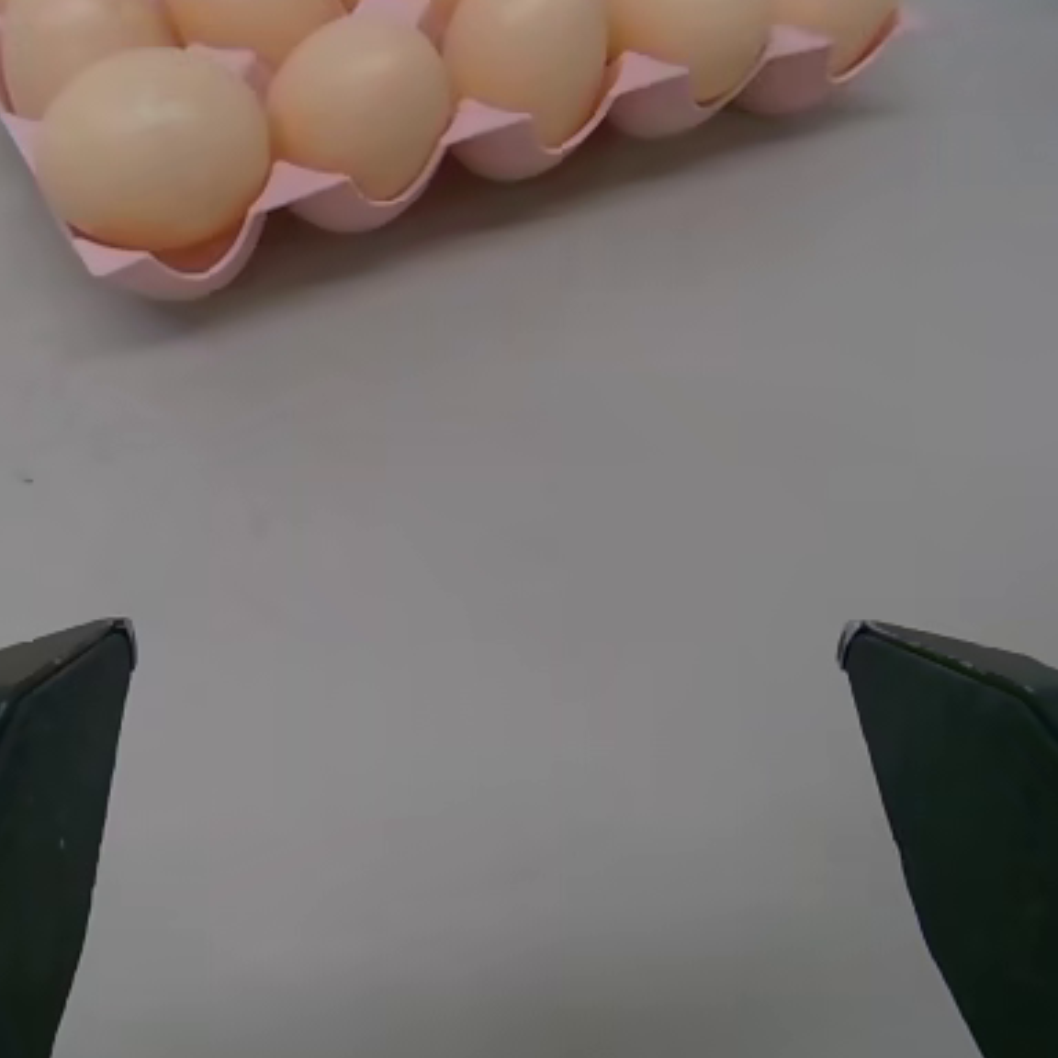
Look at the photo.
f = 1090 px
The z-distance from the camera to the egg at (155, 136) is 0.221 m.
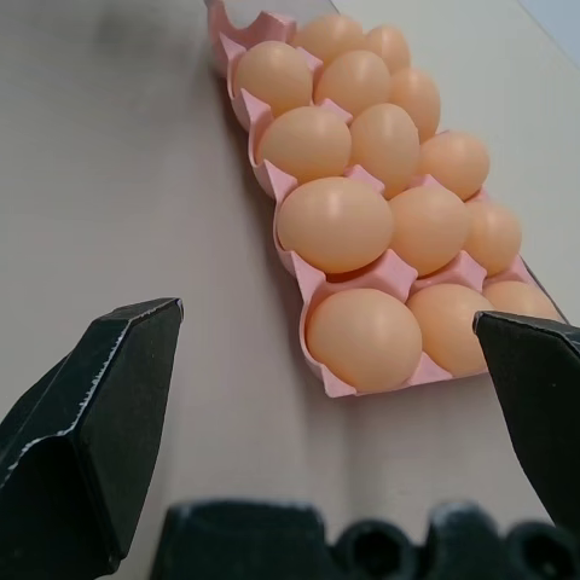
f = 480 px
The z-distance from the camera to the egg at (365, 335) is 0.169 m.
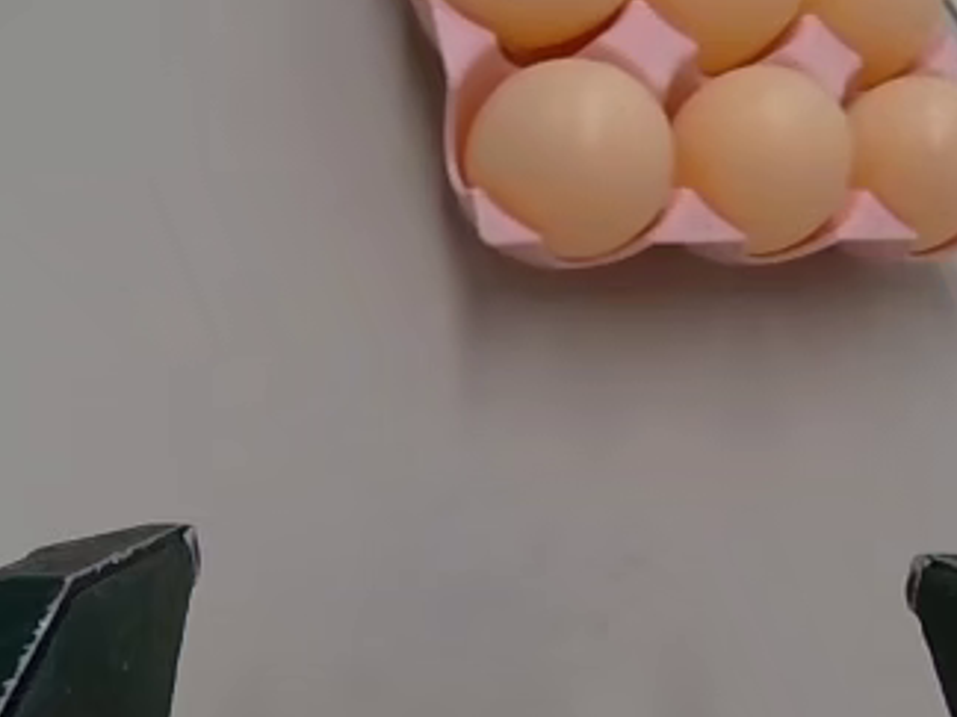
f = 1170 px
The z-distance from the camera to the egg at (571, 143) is 0.220 m.
